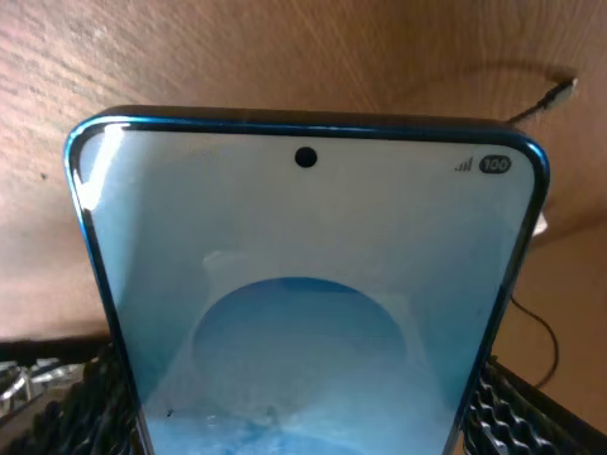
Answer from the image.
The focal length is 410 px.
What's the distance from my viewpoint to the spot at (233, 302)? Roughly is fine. approx. 8 cm
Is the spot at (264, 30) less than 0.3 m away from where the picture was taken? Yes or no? yes
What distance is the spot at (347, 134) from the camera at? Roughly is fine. approx. 6 cm
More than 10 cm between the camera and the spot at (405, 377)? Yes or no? no
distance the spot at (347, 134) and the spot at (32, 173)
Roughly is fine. approx. 17 cm
